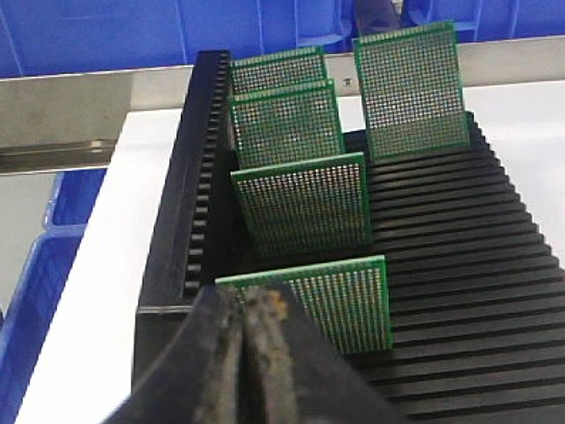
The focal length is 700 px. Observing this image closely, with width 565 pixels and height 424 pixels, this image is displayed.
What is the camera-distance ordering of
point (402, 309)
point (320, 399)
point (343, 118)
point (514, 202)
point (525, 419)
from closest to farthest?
point (320, 399) → point (525, 419) → point (402, 309) → point (514, 202) → point (343, 118)

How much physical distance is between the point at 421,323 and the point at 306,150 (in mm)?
123

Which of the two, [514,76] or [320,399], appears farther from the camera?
[514,76]

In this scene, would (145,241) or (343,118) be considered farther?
(343,118)

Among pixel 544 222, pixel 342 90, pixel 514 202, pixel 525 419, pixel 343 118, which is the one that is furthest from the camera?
pixel 342 90

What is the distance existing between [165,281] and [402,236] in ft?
0.513

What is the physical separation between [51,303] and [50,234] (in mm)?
101

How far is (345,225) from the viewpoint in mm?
356

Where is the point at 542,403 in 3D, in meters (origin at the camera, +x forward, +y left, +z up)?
(0.273, -0.096, -0.071)

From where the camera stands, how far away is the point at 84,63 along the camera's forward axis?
22.57 inches

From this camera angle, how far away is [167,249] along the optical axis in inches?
10.44

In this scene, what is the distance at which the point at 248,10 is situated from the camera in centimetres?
55.0

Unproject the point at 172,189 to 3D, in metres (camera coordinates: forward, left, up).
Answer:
(0.302, 0.048, 0.010)

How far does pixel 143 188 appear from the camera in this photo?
1.577 ft

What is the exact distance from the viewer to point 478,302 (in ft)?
1.049

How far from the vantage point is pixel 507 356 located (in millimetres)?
292

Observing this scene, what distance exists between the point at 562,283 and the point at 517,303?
2.4 cm

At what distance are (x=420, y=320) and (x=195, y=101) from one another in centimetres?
16.4

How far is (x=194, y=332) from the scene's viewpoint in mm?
103

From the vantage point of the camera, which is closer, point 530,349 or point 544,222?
point 530,349

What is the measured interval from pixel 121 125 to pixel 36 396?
315mm

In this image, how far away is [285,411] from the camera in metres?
0.081

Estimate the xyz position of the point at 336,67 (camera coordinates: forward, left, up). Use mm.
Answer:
(578, -45, 120)
